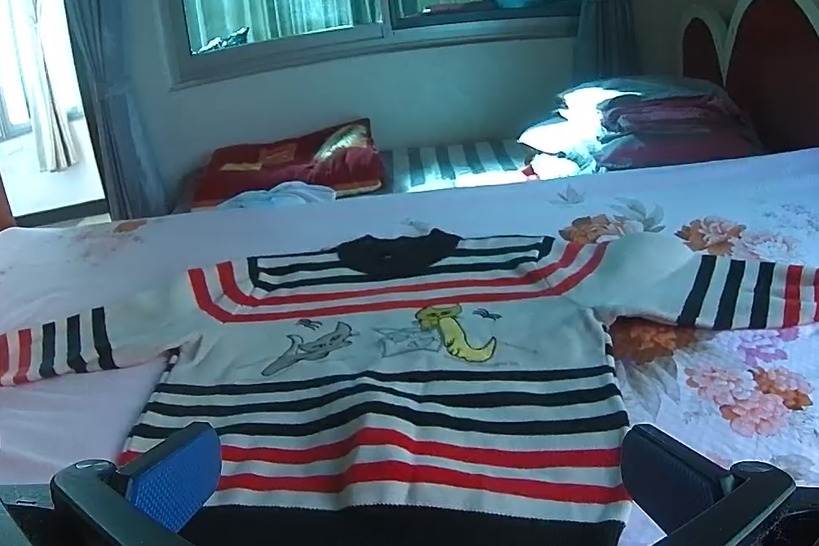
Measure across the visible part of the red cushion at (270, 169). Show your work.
True size ≈ 60.5 cm
Edges: (194, 182), (378, 153)
Apparent size = √((378 − 194)² + (182 − 153)²) = 186 px
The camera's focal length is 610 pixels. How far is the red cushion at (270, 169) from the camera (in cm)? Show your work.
Distance = focal length × true size / apparent size = 610 × 60.5 / 186 = 198.4 cm
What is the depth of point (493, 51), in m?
2.14
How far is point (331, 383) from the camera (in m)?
0.54
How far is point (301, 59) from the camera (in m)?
2.14
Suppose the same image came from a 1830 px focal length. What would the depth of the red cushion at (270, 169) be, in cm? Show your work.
Distance = focal length × true size / apparent size = 1830 × 60.5 / 186 = 595.2 cm
